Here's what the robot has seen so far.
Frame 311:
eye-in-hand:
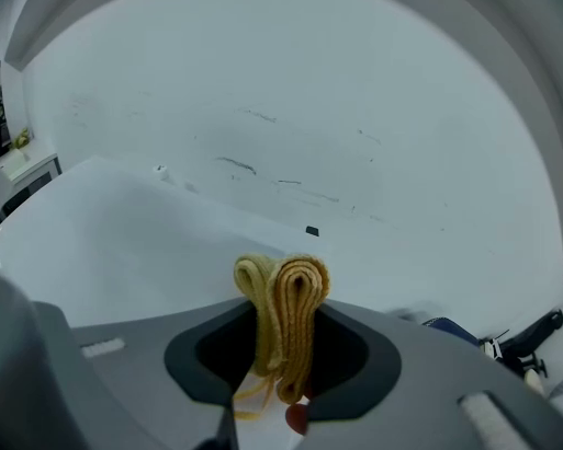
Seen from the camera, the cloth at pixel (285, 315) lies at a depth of 0.084 meters.
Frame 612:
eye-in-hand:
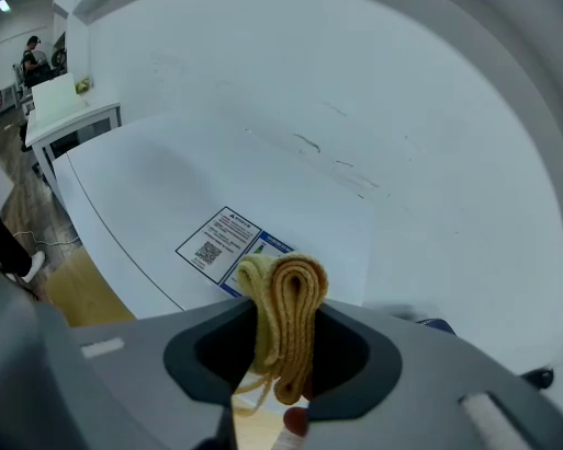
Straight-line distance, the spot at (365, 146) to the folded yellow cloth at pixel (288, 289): 0.364 meters.
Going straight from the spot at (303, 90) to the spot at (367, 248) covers 0.351 meters.
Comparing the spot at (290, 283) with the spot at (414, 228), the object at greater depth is the spot at (414, 228).
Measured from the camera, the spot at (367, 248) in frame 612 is 0.208 meters away.
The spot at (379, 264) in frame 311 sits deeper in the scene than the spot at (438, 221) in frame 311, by 0.115 meters.
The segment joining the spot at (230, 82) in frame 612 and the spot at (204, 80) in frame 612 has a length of 0.105 meters.
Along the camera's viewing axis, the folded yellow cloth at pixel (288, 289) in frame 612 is 0.082 meters out.
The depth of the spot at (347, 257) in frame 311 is 0.391 meters.
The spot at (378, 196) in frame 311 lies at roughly 0.278 meters from the camera.
